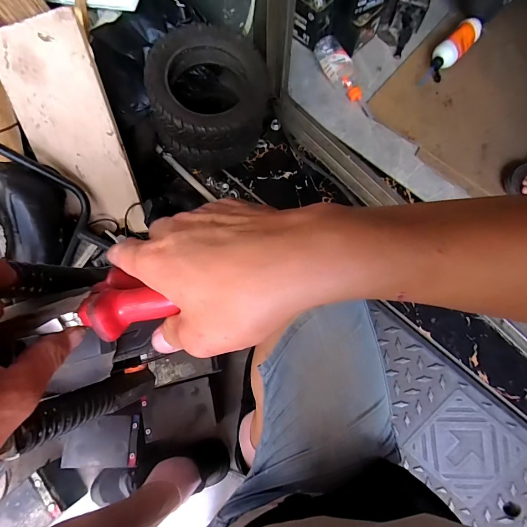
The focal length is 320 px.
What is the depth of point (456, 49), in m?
0.879
